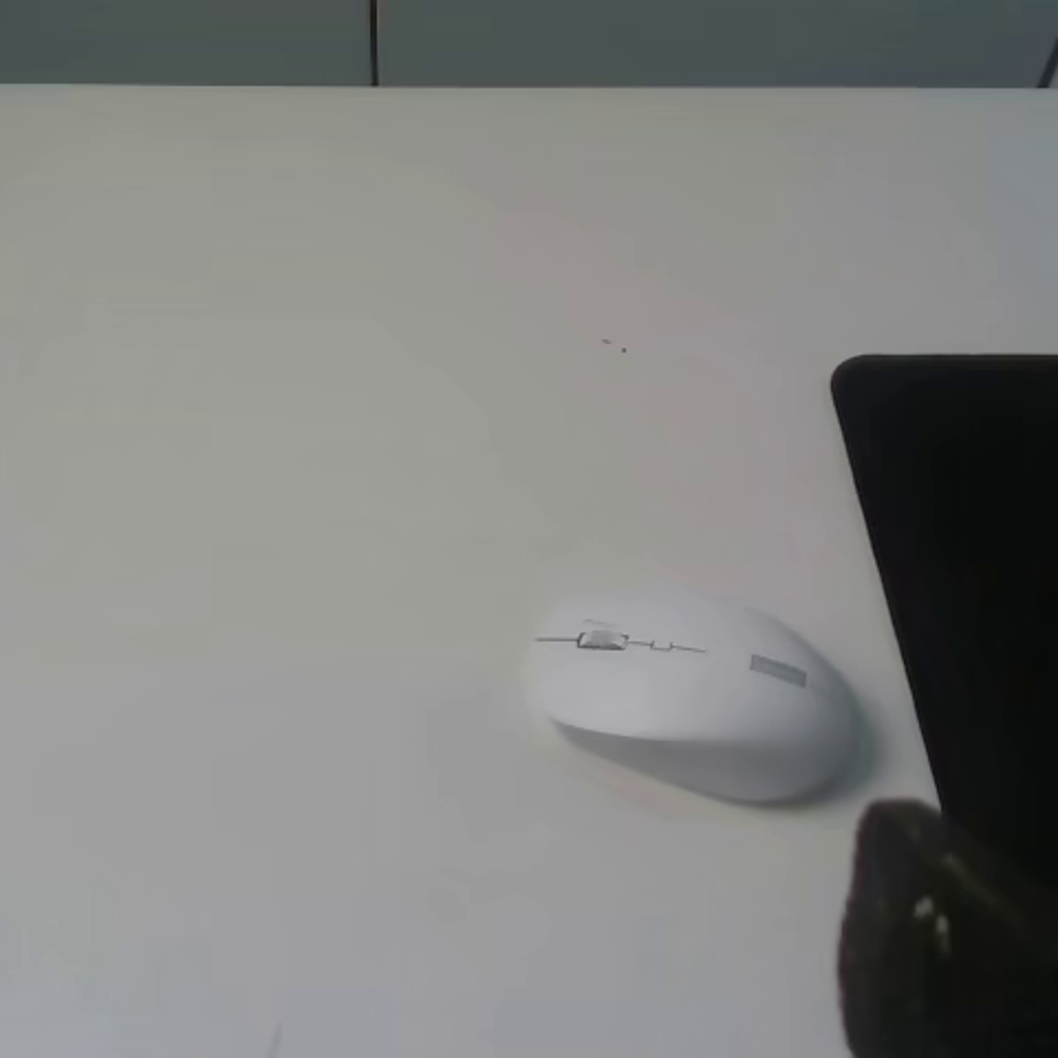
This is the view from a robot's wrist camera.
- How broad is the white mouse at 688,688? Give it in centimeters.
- 6.0 cm
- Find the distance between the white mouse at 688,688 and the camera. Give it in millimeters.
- 412 mm
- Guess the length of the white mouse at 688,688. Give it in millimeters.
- 102 mm
